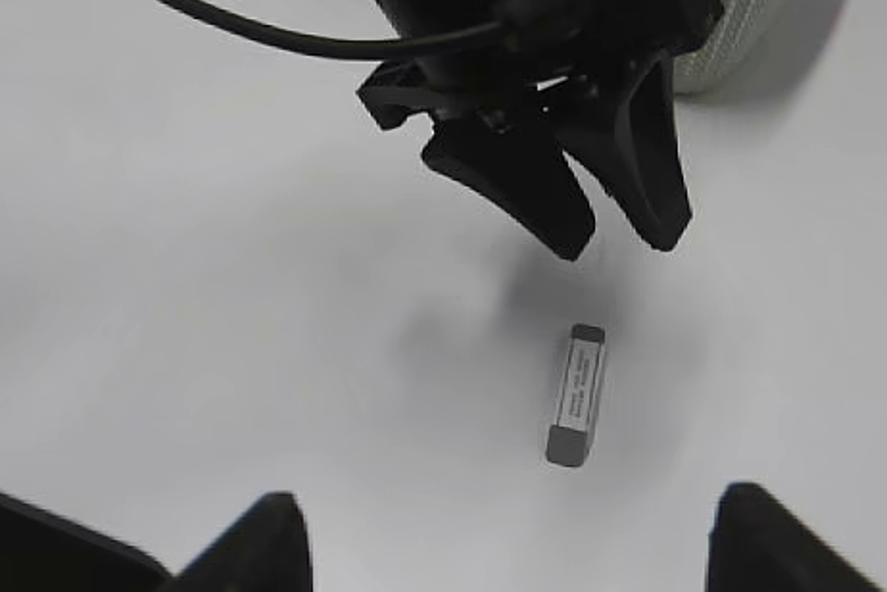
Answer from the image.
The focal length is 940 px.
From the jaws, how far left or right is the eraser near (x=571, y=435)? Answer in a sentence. With respect to the gripper tips, the lateral displacement of the eraser near (x=571, y=435) is 2.6 centimeters to the right.
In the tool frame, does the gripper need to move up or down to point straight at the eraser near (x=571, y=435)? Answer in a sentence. To aim directly at the eraser near (x=571, y=435), the end effector must shift, in its own frame, down.
